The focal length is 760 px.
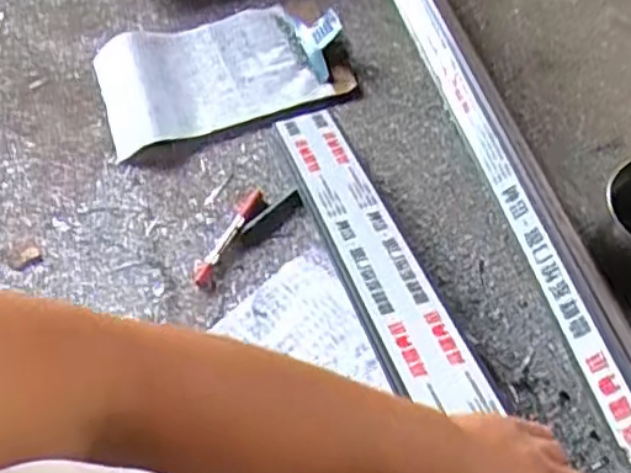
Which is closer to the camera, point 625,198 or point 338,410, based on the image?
point 338,410

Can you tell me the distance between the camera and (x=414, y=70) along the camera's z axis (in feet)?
3.250

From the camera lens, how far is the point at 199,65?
102.0cm

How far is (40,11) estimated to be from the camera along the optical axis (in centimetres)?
118.2

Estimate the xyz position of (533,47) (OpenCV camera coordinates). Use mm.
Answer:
(285, -248, 1002)

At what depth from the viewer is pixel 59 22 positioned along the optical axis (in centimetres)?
120.5

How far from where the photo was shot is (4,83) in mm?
1045

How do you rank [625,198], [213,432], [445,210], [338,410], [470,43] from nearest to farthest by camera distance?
[213,432], [338,410], [625,198], [445,210], [470,43]

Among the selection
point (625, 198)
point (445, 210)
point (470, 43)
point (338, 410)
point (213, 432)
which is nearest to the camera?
point (213, 432)

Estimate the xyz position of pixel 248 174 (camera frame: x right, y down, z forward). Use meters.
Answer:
(-0.081, -0.075, 0.909)

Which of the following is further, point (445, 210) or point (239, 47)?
point (239, 47)

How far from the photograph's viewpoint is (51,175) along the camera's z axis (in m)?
0.939

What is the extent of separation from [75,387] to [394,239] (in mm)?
506

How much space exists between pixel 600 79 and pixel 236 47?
0.480 m

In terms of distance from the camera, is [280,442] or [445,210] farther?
[445,210]

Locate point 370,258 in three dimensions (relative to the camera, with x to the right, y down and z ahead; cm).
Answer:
(5.4, 2.1, 74.8)

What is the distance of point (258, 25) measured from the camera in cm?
105.1

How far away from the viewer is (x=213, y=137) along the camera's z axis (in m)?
0.948

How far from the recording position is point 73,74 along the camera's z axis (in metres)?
1.036

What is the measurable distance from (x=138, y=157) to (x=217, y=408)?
0.616 m

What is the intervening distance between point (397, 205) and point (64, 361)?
0.604 metres

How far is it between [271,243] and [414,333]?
0.230 metres

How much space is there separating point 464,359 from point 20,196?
57.5 cm
